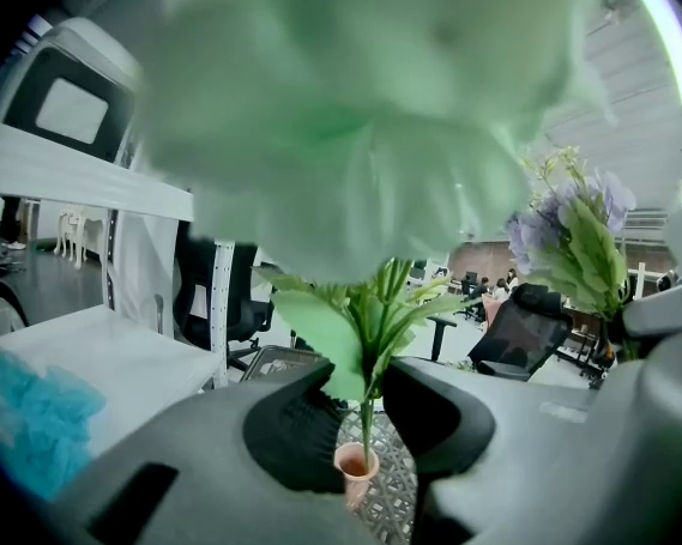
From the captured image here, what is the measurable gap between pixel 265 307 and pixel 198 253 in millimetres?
523

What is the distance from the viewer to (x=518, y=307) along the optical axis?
30.49 inches

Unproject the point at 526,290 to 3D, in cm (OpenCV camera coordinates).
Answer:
(111.0, 10.9, 76.7)

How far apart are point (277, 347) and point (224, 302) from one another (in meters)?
0.21

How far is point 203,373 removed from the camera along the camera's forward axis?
1.363ft

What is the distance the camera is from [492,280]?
3.42 m

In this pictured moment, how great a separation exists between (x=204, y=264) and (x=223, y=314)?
1.353ft

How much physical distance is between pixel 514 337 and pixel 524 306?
0.21 m

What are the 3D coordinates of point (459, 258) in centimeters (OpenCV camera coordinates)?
(299.3, -37.3, 401.6)

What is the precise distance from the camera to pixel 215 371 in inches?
18.65

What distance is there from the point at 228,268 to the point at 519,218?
606 mm

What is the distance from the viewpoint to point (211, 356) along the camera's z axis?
1.557ft

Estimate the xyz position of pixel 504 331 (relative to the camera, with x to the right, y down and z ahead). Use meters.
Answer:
(0.947, 0.350, 0.792)

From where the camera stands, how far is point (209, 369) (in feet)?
1.45

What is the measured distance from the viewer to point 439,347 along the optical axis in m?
1.01

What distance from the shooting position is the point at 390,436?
0.29 m

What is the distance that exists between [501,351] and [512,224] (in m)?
1.08

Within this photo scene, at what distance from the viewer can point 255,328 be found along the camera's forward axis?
0.98 meters
